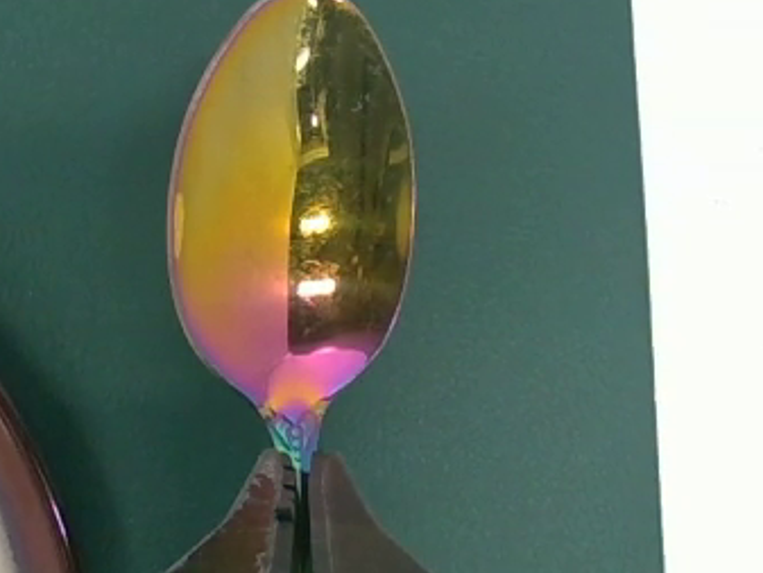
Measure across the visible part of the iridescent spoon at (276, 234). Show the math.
Real size ≈ 3.9 cm
Edge pixels: (168, 234), (413, 234)
Size in pixels = 413 − 168 = 245 px
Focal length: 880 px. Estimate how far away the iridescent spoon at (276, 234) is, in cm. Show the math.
Depth = focal length × real size / size in pixels = 880 × 3.9 / 245 = 14.0 cm
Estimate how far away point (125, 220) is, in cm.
18.7
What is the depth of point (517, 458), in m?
0.192
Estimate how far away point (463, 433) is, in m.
0.192
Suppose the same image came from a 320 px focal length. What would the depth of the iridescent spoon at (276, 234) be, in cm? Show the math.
Depth = focal length × real size / size in pixels = 320 × 3.9 / 245 = 5.1 cm
